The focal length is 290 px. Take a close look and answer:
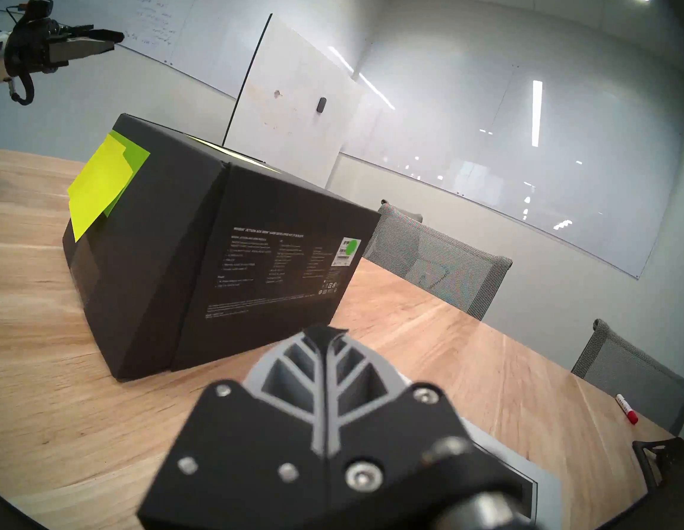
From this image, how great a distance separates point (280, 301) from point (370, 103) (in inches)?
118.77

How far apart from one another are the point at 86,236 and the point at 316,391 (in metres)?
0.262

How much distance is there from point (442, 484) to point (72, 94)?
211.8 cm

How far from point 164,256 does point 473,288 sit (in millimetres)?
820

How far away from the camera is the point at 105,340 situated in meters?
0.171

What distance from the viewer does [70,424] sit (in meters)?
0.121

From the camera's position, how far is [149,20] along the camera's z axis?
1.281 meters

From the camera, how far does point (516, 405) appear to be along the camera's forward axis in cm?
37.2

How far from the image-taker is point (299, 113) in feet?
7.186

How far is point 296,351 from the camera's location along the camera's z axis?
0.311ft

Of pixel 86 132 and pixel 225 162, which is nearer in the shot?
pixel 225 162

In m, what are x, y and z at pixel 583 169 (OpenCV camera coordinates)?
(1.777, -0.685, 1.885)

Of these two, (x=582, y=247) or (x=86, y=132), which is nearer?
(x=86, y=132)

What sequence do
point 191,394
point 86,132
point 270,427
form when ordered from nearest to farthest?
point 270,427 → point 191,394 → point 86,132

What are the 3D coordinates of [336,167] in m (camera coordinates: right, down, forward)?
(-0.052, -1.024, 2.962)

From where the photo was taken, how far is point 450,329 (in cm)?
57.1

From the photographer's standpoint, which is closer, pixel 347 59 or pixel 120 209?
pixel 120 209

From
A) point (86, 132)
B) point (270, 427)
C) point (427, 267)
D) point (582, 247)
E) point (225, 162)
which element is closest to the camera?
point (270, 427)

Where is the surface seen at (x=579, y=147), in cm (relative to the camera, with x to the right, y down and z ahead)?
(177.6, -85.5, 188.6)

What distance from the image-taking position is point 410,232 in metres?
0.928

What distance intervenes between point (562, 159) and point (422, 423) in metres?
2.625

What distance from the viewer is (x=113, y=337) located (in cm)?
16.7

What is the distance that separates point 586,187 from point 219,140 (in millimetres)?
2745
